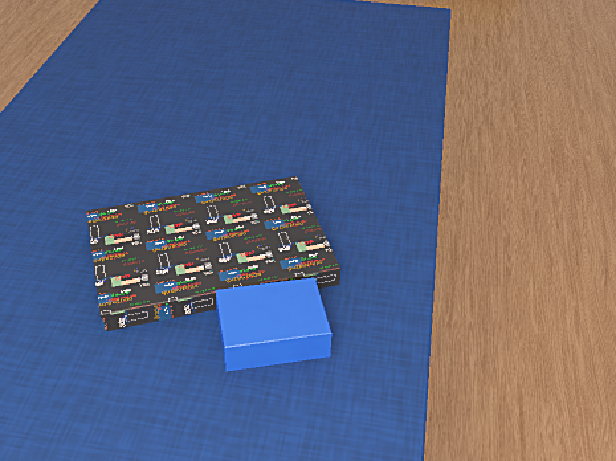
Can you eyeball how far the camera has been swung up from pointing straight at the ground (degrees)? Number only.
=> 49
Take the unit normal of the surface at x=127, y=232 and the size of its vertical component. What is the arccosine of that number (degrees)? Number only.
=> 0
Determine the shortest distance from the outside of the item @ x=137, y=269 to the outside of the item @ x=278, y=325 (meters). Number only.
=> 0.004
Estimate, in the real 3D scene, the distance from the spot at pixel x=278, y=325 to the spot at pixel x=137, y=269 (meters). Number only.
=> 0.144
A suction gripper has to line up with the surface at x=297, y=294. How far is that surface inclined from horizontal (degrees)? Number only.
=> 0
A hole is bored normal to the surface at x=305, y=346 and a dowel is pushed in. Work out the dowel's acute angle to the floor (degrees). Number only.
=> 0
